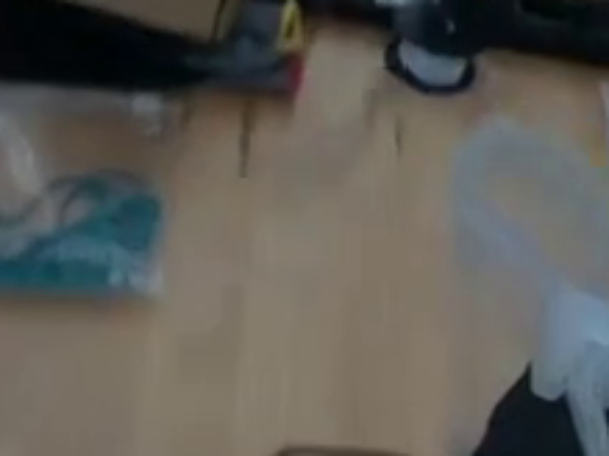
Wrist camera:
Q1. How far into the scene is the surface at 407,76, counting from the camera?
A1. 630 millimetres

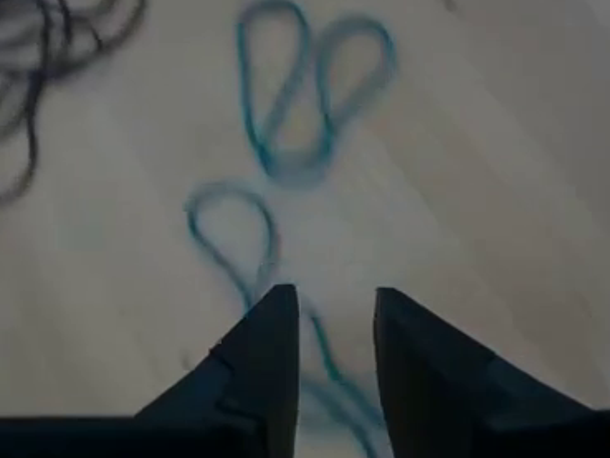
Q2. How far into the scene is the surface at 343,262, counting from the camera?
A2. 206 millimetres

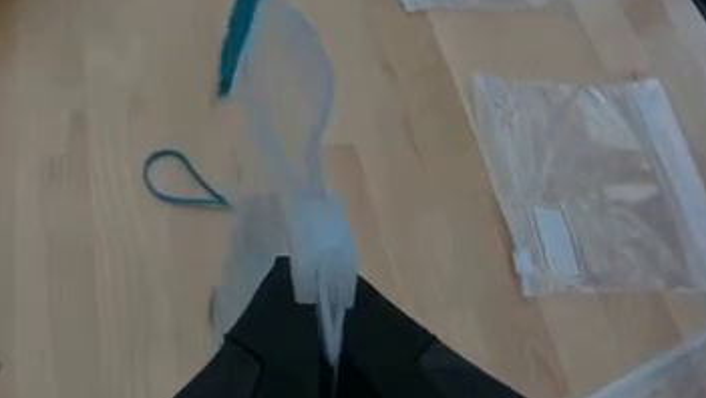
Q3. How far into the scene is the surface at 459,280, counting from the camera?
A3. 409 millimetres

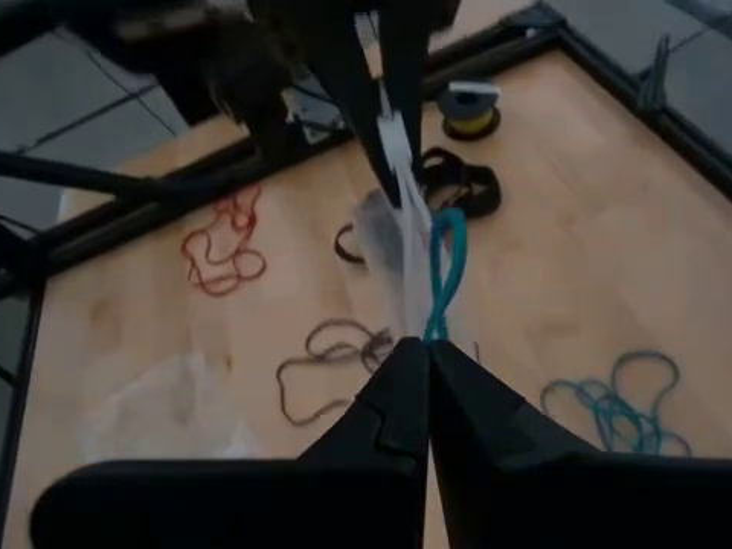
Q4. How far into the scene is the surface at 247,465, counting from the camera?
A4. 36 millimetres

